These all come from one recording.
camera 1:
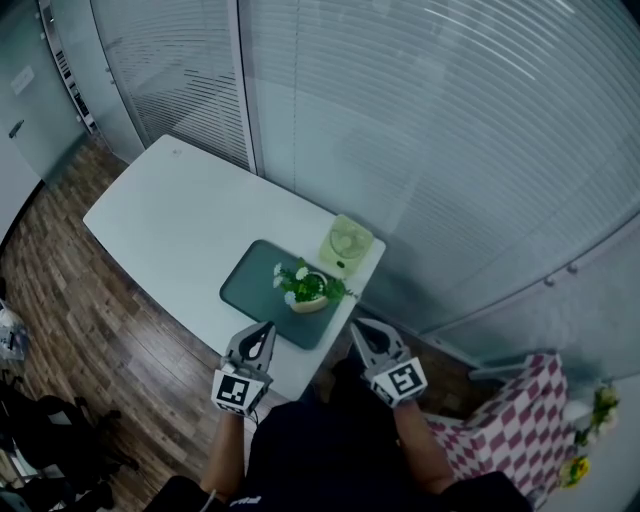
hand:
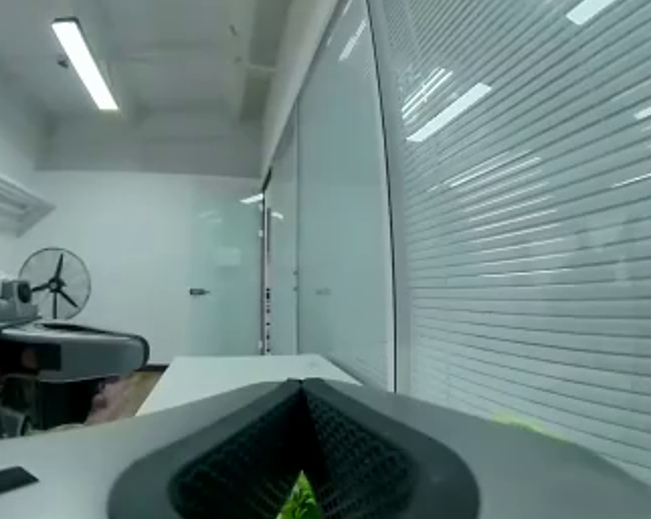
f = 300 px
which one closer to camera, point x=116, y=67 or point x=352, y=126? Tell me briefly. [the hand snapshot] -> Point x=352, y=126, I think.
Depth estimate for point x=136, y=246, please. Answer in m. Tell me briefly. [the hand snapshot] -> It's 3.27 m away.
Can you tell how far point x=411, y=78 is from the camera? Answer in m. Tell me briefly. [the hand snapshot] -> Estimated at 0.69 m.
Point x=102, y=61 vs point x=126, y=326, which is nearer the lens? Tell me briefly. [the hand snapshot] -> That would be point x=102, y=61.
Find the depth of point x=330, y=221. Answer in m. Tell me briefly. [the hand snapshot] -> Maybe 1.28 m.
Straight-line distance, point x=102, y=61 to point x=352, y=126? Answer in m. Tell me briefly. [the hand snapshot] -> It's about 2.98 m.
